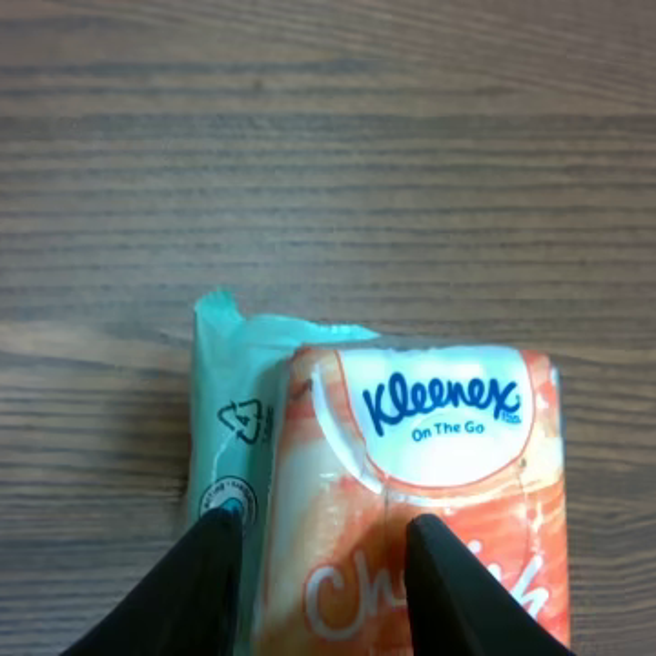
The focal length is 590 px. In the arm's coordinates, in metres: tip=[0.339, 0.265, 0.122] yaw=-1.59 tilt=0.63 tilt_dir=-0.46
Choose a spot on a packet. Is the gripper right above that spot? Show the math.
Packet: pixel (243, 348)
Where the gripper would land: (327, 542)
Error right in the picture ≈ -0.011 m
Error up in the picture ≈ 0.033 m
Picture right, in the arm's axes = (cos(yaw), sin(yaw)) = (cos(-1.59), sin(-1.59)) = (-0.019, -1.000)
Picture up, in the arm's axes = (-sin(yaw), cos(yaw)) = (1.000, -0.019)
Move = error right * picture right + error up * picture up = -0.011 * (-0.019, -1.000) + 0.033 * (1.000, -0.019) = (0.033, 0.010) m
Target = tip + move = (0.339, 0.265) + (0.033, 0.010) = (0.372, 0.275) m
Distance to move = sqrt(0.033^2 + 0.010^2) = 0.034 m
Lined up (within 0.02 m)? 0.034 >= 0.02, so no
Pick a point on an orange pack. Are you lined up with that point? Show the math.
Orange pack: pixel (420, 430)
Where the gripper would land: (327, 542)
Error right in the picture ≈ 0.016 m
Error up in the picture ≈ 0.017 m
Picture right, in the arm's axes = (cos(yaw), sin(yaw)) = (cos(-1.59), sin(-1.59)) = (-0.019, -1.000)
Picture up, in the arm's axes = (-sin(yaw), cos(yaw)) = (1.000, -0.019)
Move = error right * picture right + error up * picture up = 0.016 * (-0.019, -1.000) + 0.017 * (1.000, -0.019) = (0.017, -0.016) m
Target = tip + move = (0.339, 0.265) + (0.017, -0.016) = (0.356, 0.249) m
Distance to move = sqrt(0.017^2 + (-0.016)^2) = 0.023 m
Lined up (within 0.02 m)? 0.023 >= 0.02, so no
